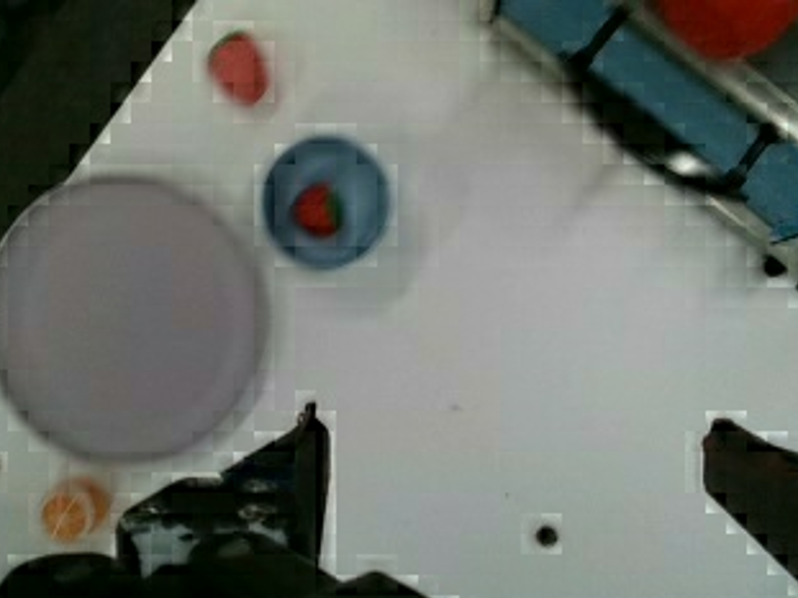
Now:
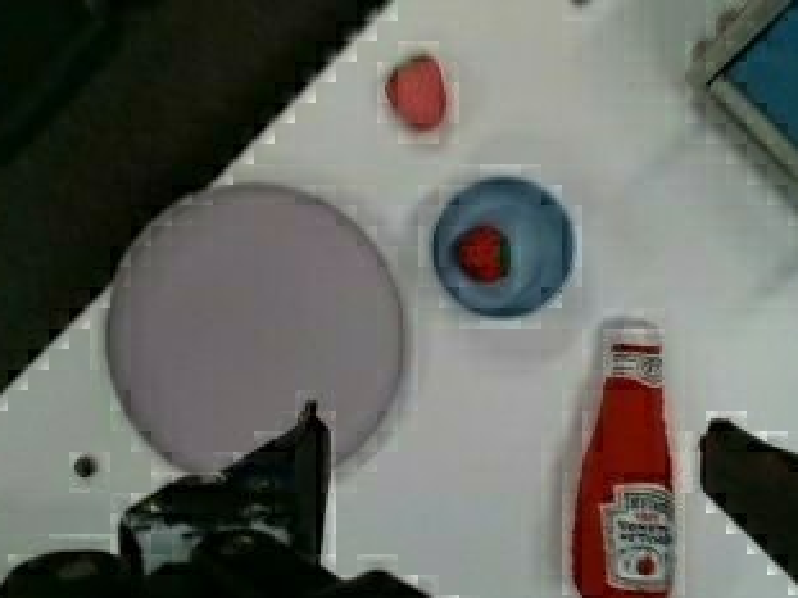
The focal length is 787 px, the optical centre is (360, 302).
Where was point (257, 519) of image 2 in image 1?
on the gripper
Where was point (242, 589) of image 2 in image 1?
on the gripper
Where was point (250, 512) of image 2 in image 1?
on the gripper
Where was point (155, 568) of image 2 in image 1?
on the gripper
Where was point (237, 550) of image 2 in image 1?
on the gripper
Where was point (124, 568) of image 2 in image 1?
on the gripper
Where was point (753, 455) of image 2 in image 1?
on the gripper
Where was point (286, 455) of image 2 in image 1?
on the gripper
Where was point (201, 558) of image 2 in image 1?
on the gripper
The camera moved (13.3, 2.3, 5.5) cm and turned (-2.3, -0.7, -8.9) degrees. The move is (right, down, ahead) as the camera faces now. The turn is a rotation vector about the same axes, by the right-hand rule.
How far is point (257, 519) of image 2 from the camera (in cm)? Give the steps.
In image 1: it moves with the camera, so can't triangulate
Depth by eye ≈ 11.2 cm
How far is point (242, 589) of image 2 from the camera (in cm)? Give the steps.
In image 1: it moves with the camera, so can't triangulate
Depth by eye ≈ 9.3 cm
